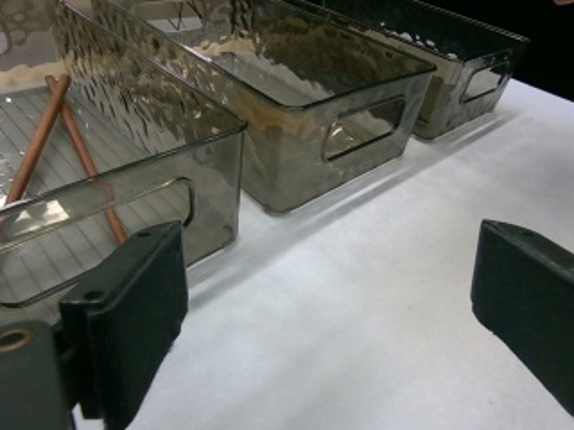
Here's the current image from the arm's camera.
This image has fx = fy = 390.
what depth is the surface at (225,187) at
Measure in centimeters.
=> 19.7 centimeters.
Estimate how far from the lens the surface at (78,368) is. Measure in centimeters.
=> 6.4 centimeters.
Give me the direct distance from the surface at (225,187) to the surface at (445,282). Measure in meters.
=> 0.139 meters.
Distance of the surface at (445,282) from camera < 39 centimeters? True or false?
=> True.
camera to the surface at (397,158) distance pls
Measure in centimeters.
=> 32.8 centimeters.
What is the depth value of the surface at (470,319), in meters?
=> 0.209 meters.
